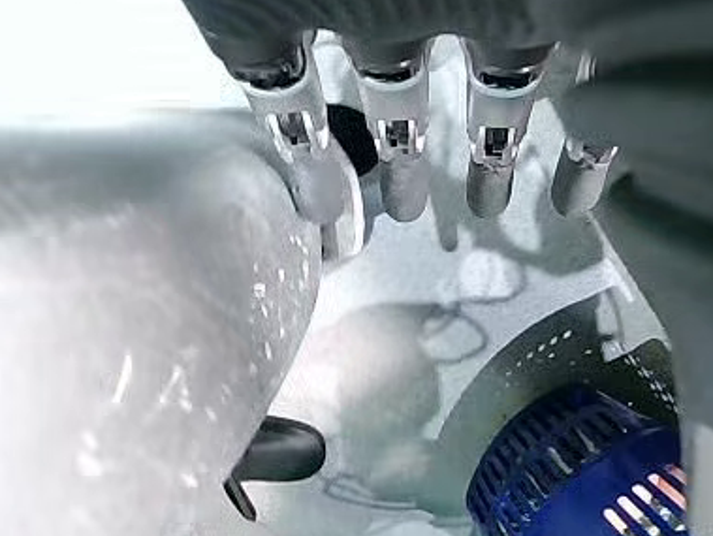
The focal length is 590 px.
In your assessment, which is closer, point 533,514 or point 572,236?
point 533,514

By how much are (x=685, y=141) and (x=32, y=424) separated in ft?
0.28

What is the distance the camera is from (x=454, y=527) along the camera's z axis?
68.4 centimetres

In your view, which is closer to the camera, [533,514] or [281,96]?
[281,96]

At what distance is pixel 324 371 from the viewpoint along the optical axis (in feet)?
2.05

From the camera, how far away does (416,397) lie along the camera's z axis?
64.3 centimetres

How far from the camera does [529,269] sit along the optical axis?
62.2 centimetres

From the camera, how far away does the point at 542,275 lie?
62.6 centimetres

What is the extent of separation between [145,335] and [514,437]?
1.715 ft

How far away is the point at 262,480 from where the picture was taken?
0.59m

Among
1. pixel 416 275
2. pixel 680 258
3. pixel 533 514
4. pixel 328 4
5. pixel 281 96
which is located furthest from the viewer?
pixel 416 275

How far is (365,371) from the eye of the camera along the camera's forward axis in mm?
630

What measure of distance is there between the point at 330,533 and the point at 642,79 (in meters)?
0.70

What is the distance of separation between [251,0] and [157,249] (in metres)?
0.04

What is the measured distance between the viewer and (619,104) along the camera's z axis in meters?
0.05

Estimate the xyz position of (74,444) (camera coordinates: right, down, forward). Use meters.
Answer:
(-0.040, 0.026, 0.088)

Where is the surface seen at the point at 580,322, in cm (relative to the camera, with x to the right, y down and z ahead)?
(25.3, 6.1, 63.9)

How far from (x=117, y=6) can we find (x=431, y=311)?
378mm

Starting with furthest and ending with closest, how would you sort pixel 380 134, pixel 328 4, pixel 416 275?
1. pixel 416 275
2. pixel 380 134
3. pixel 328 4

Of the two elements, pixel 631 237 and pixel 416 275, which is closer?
pixel 631 237

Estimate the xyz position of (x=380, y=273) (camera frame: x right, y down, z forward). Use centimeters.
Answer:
(2.5, 0.7, 60.7)

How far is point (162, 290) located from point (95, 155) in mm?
33

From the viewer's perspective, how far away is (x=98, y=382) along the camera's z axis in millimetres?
95
